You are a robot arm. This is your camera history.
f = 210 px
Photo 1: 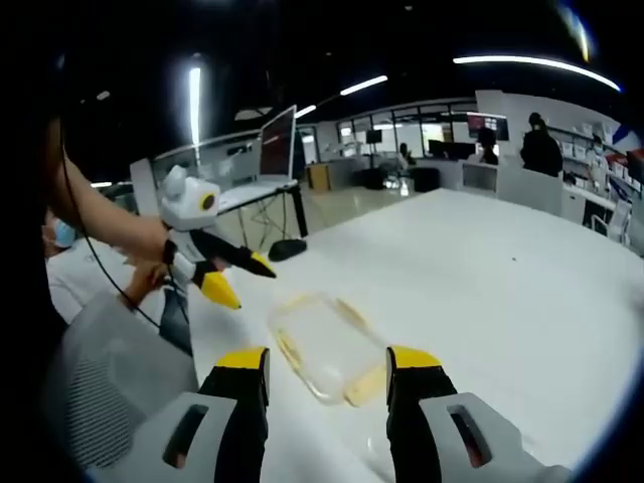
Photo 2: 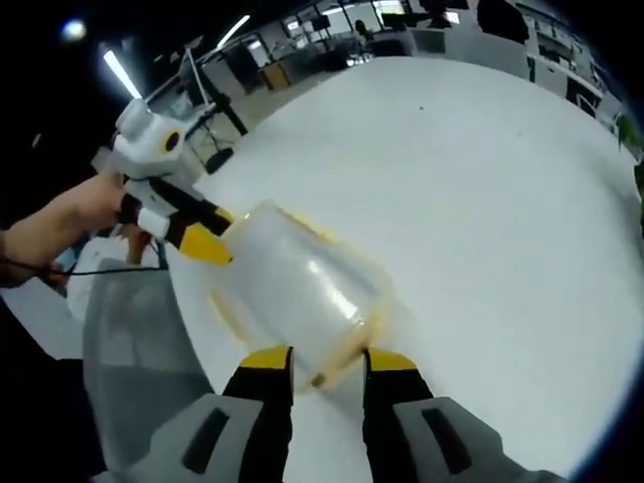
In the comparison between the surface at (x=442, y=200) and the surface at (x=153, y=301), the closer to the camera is the surface at (x=442, y=200).
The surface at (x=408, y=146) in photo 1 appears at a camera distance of 4345 millimeters.
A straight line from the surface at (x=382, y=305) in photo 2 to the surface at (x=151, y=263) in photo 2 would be 859 millimeters long.
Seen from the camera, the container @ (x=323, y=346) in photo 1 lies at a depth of 256 millimeters.
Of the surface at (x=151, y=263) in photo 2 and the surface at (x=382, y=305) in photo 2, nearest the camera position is the surface at (x=382, y=305) in photo 2.
